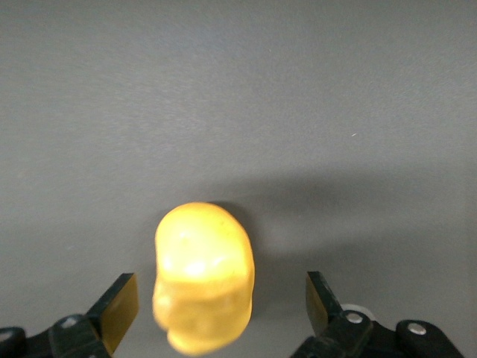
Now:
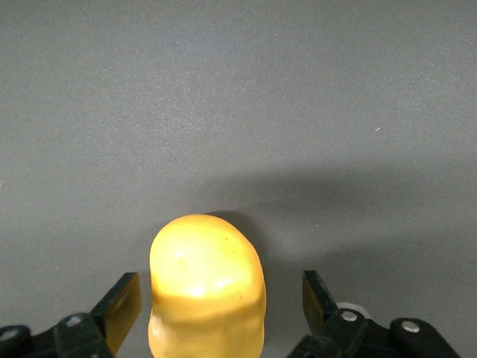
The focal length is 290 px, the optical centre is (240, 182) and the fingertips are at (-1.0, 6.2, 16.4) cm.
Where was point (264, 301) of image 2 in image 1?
[253, 278]
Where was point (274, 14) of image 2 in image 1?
[269, 32]
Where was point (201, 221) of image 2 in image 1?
[201, 208]
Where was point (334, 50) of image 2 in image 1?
[318, 65]
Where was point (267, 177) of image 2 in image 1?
[258, 173]
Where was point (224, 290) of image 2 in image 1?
[220, 265]
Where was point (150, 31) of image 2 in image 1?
[160, 42]
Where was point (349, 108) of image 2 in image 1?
[330, 116]
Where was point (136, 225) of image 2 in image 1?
[142, 211]
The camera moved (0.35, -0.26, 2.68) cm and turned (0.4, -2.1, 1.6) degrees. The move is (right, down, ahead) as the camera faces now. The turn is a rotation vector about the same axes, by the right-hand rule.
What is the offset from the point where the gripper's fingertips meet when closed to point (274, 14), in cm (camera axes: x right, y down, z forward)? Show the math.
Match in image 1: (269, 32)
Lens distortion: small
With the camera's turn undone = (269, 32) rotated by (-0.4, 2.1, -1.6) degrees = (275, 33)
Disparity in y = 33 - 14 = 19 px
Pixels from centre = 33 - 182 = -149 px
Depth = (focal length × move down - pixels from centre × move ahead) / disparity = (290 × (-0.26) - (-149) × 2.68) / 19 = (-75.4 - (-399.32)) / 19 = 323.92 / 19 = 17.0 cm
Right of the camera = (x - centre x) × depth / focal length = (274 - 240) × 17.0 / 290 = 2.0 cm
Down from the camera = (y - centre y) × depth / focal length = (14 - 182) × 17.0 / 290 = -9.8 cm
From the fingertips = (right, down, depth) - fingertips = (2.0, -9.8, 17.0) - (-1.0, 6.2, 16.4) = (3.0, -16.0, 0.6) cm
Between the fingers? no
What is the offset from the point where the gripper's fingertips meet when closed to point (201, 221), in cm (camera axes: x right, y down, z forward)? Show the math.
Match in image 1: (201, 208)
Lens distortion: small, but the point shifts too little to triangulate reliably
Depth by eye ≈ 14.5 cm
Right of the camera = (x - centre x) × depth / focal length = (201 - 240) × 14.5 / 290 = -1.9 cm
Down from the camera = (y - centre y) × depth / focal length = (221 - 182) × 14.5 / 290 = 1.9 cm
From the fingertips = (right, down, depth) - fingertips = (-1.9, 1.9, 14.5) - (-1.0, 6.2, 16.4) = (-0.9, -4.3, -1.9) cm
Between the fingers? no
